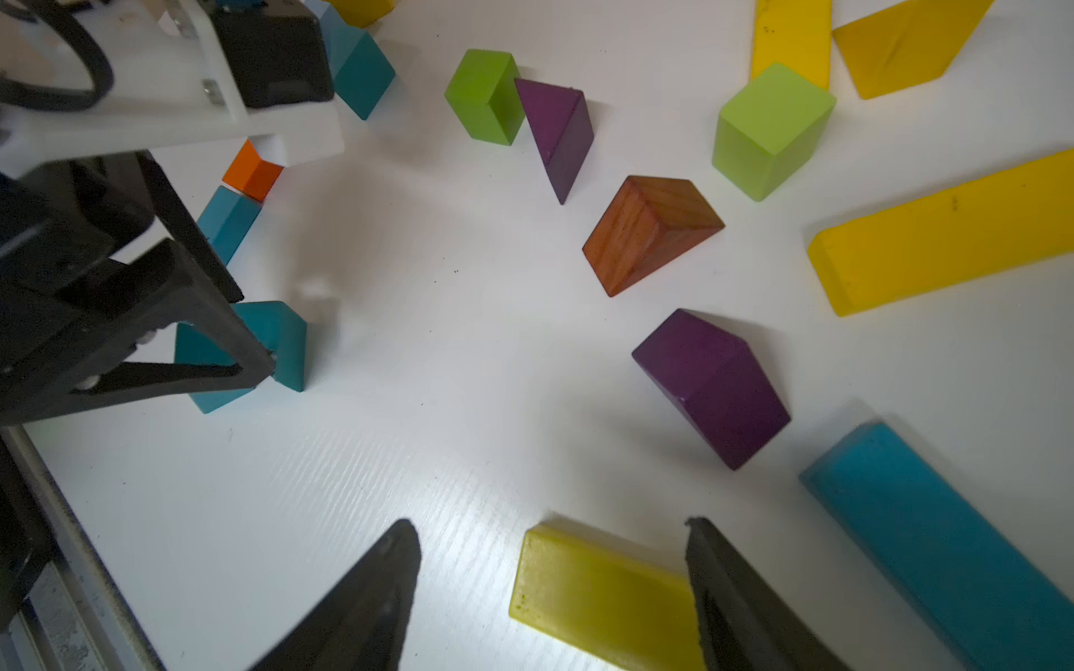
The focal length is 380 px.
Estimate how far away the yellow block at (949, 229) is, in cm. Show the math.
True size ≈ 3.1 cm
Edges: (938, 193), (966, 280)
Size in the image = √((966 − 938)² + (280 − 193)²) = 91 px
Depth = focal length × true size ÷ size in the image = 380 × 3.1 ÷ 91 = 12.9 cm
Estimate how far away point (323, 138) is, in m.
0.145
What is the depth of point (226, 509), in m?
0.205
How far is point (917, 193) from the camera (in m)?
0.152
